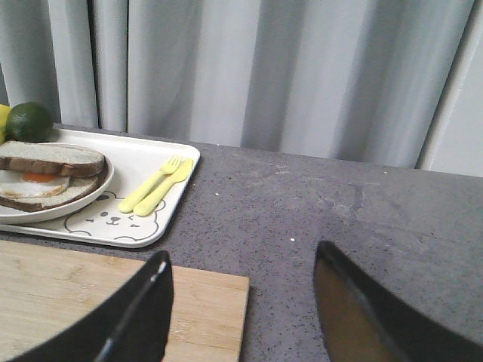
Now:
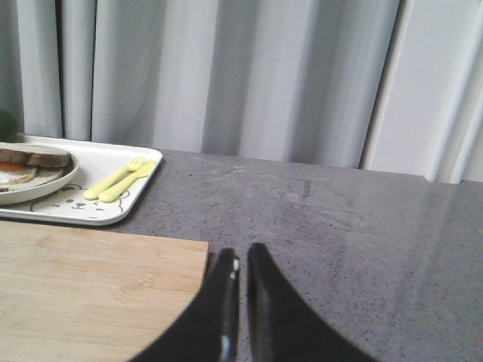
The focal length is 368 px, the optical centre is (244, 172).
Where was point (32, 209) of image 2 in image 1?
[65, 224]
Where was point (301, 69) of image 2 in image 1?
[356, 56]
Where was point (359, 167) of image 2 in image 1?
[417, 166]
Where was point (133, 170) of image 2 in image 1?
[170, 173]
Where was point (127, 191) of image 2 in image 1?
[164, 201]
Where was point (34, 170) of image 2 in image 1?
[67, 179]
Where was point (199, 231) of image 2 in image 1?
[238, 255]
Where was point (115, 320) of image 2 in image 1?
out of view
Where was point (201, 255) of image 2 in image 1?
[240, 296]
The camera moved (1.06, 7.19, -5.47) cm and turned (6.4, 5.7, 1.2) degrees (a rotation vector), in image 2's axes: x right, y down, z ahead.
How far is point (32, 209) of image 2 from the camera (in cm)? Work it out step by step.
In image 1: (65, 224)
Lens distortion: small
Without the rotation = (65, 224) rotated by (-6.4, -5.7, -1.2) degrees = (14, 276)
Shift in y = 276 − 209 = 67 px
Pixels from centre = 276 − 172 = 104 px
Depth = (focal length × move down − pixels from centre × move ahead) ÷ shift = (368 × 7.19 − 104 × (-5.47)) ÷ 67 = (2645.92 − (-568.88)) ÷ 67 = 3214.8 ÷ 67 = 48.0 cm
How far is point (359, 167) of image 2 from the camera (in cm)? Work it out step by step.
In image 1: (417, 166)
Lens distortion: small
Without the rotation = (417, 166) rotated by (-6.4, -5.7, -1.2) degrees = (375, 204)
Shift in y = 204 − 167 = 37 px
Pixels from centre = 204 − 172 = 32 px
Depth = (focal length × move down − pixels from centre × move ahead) ÷ shift = (368 × 7.19 − 32 × (-5.47)) ÷ 37 = (2645.92 − (-175.04)) ÷ 37 = 2820.96 ÷ 37 = 76.2 cm
